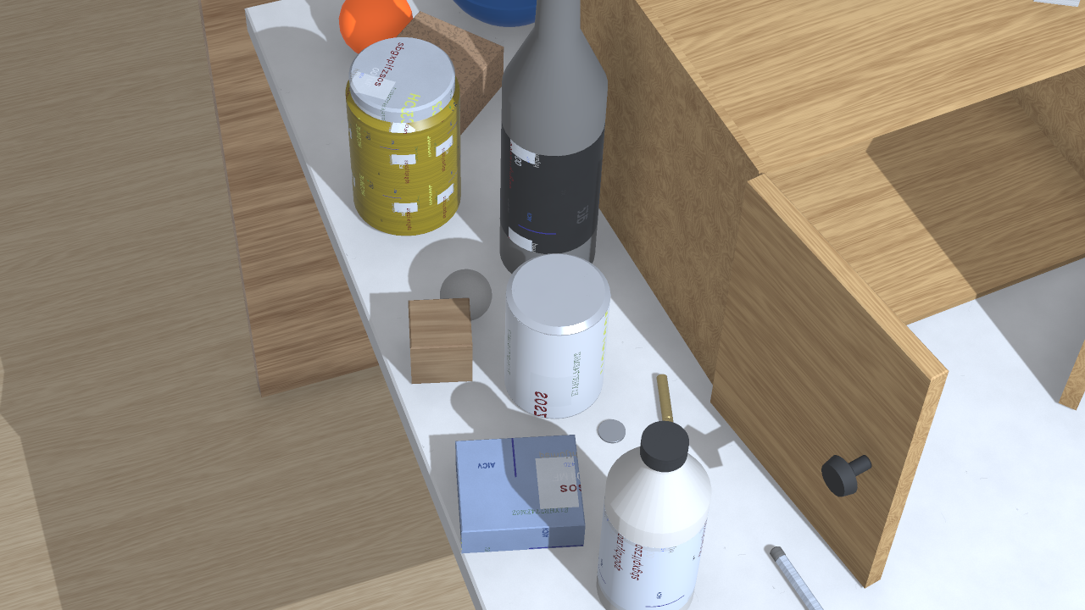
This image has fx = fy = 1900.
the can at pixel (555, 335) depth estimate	1.32 m
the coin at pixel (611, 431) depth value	1.40 m
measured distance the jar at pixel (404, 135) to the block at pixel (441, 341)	0.16 m
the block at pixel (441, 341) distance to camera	1.39 m
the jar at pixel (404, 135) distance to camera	1.41 m
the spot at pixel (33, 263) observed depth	2.55 m
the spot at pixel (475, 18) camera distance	1.64 m
